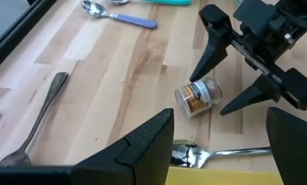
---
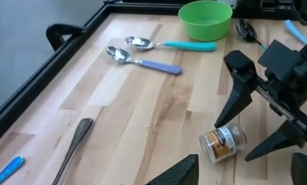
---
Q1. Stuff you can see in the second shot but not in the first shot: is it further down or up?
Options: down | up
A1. up

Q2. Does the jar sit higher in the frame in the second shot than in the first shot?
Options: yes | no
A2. no

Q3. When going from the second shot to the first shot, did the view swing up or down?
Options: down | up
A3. down

